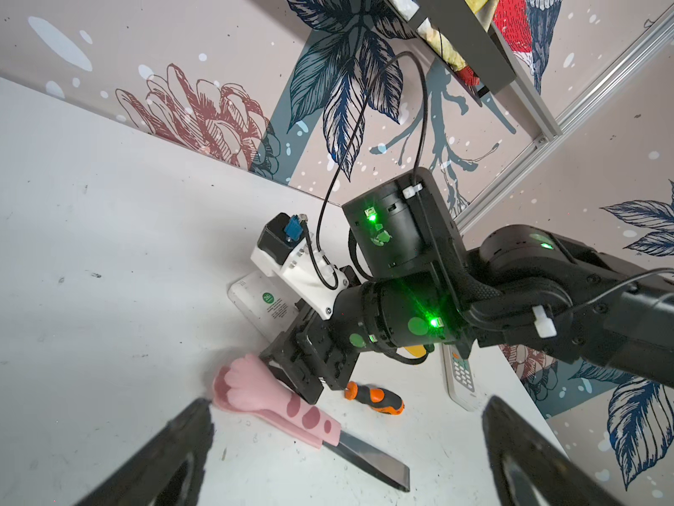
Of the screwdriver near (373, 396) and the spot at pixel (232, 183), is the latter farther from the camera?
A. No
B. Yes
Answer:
B. Yes
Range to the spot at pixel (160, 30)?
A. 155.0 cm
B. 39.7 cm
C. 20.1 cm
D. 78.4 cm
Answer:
B. 39.7 cm
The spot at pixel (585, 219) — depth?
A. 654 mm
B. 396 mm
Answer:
A. 654 mm
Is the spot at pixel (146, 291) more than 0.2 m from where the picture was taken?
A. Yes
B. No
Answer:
A. Yes
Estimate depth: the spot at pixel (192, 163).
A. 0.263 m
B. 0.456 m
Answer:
B. 0.456 m
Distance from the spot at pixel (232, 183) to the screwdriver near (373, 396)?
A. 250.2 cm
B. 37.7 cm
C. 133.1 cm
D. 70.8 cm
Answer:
B. 37.7 cm
